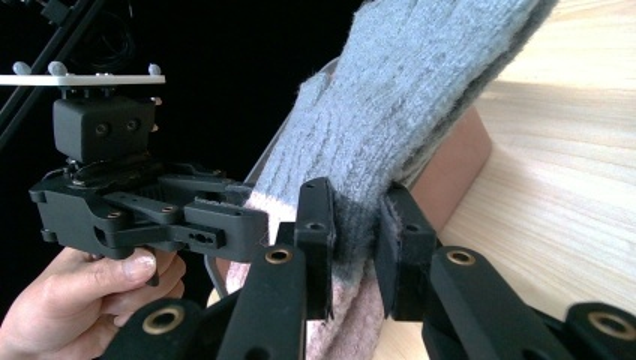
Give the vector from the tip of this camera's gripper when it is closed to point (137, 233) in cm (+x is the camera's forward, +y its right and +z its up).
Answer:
(3.0, -8.8, -1.7)

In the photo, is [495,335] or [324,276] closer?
[495,335]

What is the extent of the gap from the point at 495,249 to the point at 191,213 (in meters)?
0.214

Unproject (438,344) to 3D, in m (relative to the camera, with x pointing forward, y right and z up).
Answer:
(0.065, 0.024, -0.033)

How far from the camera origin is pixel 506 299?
5.5 cm

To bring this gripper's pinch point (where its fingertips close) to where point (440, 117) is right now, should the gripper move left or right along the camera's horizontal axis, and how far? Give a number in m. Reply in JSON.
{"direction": "right", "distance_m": 0.026}

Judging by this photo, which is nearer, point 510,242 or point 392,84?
point 392,84

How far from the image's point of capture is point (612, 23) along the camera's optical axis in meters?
0.261

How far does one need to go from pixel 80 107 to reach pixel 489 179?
287 mm

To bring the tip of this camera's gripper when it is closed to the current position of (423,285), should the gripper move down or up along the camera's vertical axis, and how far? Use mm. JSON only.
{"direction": "down", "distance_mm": 17}

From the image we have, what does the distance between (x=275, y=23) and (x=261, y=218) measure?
88.9 centimetres

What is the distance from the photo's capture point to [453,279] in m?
0.060

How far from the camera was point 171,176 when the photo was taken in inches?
7.94

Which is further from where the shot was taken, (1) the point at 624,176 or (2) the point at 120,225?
(1) the point at 624,176

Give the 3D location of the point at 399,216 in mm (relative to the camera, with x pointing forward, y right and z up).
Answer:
(79, 20, -9)

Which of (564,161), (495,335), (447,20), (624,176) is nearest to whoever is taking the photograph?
(495,335)

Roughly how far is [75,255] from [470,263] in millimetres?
215

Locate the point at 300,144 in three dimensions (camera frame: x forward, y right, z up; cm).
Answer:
(12.6, -0.6, 1.4)

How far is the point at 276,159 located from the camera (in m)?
0.135

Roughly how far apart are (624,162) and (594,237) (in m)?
0.055

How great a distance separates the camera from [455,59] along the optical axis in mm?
92

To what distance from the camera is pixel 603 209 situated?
208mm

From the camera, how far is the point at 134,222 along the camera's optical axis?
0.151 meters

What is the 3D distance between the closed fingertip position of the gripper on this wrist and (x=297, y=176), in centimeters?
2.0

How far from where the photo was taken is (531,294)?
21.2 cm

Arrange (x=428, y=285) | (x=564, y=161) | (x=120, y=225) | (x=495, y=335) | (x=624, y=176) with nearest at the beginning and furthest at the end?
1. (x=495, y=335)
2. (x=428, y=285)
3. (x=120, y=225)
4. (x=624, y=176)
5. (x=564, y=161)

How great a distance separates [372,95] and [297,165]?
3.7 centimetres
